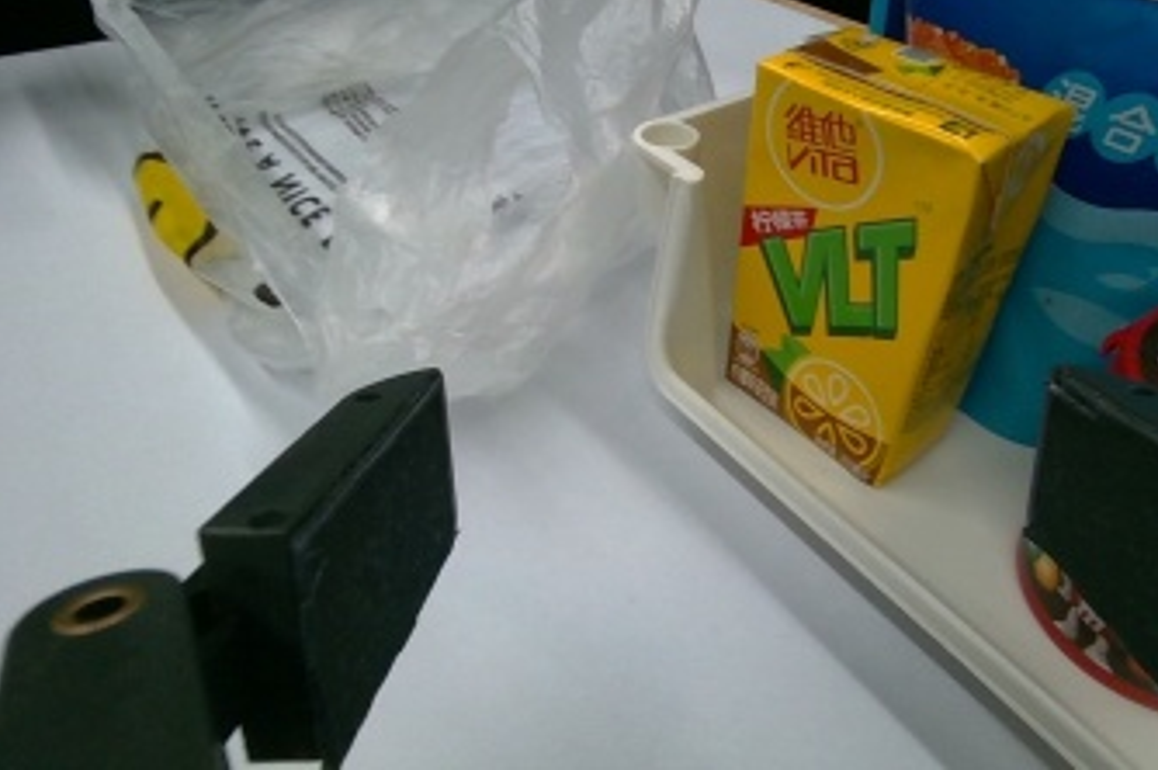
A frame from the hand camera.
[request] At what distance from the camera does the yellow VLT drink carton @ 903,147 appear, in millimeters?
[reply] 166 mm
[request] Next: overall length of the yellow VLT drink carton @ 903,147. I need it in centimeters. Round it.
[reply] 11 cm
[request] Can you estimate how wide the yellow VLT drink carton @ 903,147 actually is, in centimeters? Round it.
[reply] 7 cm
